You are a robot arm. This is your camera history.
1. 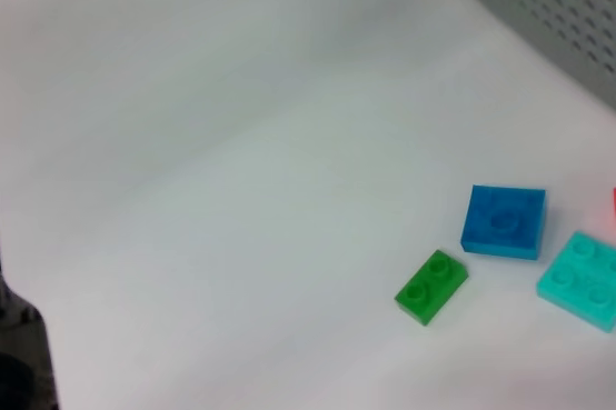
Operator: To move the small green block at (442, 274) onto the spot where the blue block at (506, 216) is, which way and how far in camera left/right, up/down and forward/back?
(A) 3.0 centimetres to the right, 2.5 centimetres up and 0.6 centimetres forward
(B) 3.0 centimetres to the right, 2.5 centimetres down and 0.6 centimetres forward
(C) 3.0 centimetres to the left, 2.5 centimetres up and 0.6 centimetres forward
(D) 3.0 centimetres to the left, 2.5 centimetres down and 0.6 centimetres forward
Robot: (A) 3.0 centimetres to the right, 2.5 centimetres up and 0.6 centimetres forward
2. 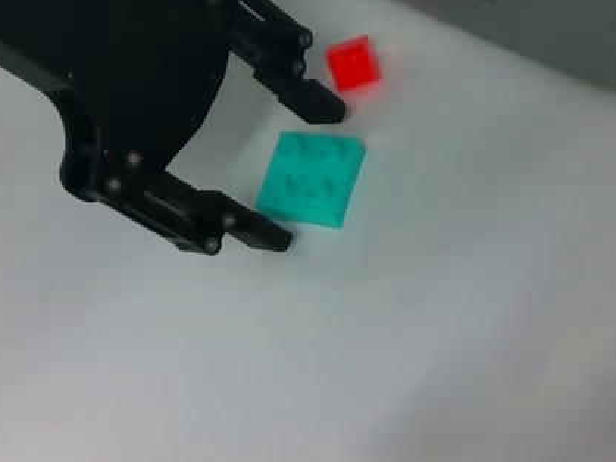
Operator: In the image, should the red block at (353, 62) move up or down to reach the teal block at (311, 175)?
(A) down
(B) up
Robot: (A) down
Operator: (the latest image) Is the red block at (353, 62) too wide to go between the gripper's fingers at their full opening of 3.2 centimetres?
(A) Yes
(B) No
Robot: (B) No
